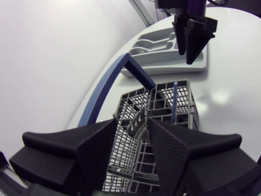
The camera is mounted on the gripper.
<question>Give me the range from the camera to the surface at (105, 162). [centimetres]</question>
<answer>approximately 8.1 cm</answer>
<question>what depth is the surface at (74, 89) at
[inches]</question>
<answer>approximately 25.8 in</answer>
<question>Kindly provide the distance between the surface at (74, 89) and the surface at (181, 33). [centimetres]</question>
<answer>approximately 61.4 cm</answer>
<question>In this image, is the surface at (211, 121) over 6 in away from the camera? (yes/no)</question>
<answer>yes</answer>
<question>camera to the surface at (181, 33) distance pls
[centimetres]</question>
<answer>approximately 23.7 cm</answer>
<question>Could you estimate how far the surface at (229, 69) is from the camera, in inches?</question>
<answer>approximately 10.2 in</answer>
